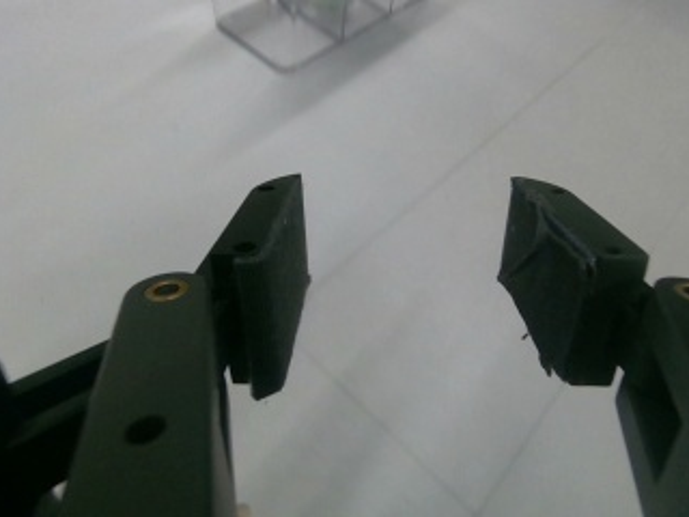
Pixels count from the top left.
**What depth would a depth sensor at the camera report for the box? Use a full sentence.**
From where the picture was taken, the box is about 26.1 cm away.

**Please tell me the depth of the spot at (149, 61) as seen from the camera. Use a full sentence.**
Seen from the camera, the spot at (149, 61) lies at a depth of 24.2 cm.

